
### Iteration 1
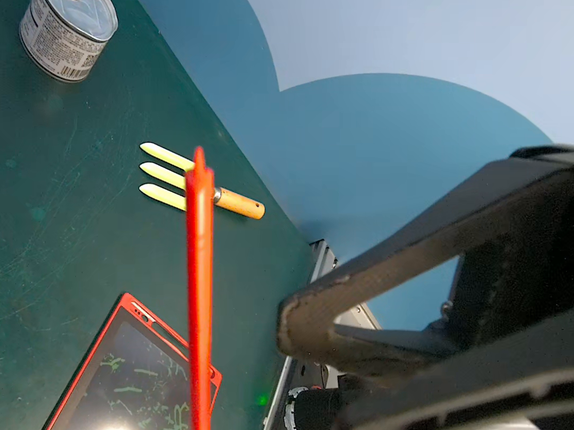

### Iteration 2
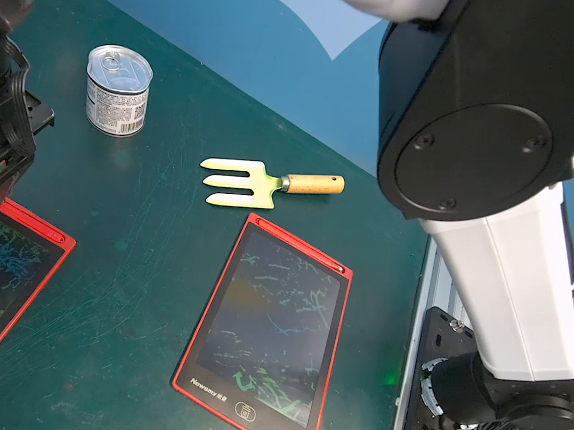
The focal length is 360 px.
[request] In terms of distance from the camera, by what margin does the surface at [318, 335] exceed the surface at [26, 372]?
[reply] 15.8 cm
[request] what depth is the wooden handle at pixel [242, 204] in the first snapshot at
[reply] 48.4 cm
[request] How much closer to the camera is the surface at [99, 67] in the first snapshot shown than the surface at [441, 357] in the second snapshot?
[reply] 7.9 cm
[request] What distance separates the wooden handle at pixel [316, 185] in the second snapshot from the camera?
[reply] 49.7 cm
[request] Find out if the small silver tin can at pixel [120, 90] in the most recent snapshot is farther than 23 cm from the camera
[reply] yes
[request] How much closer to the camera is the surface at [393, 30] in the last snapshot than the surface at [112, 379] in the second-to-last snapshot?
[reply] 8.0 cm
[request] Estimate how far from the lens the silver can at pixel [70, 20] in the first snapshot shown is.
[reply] 29.3 cm
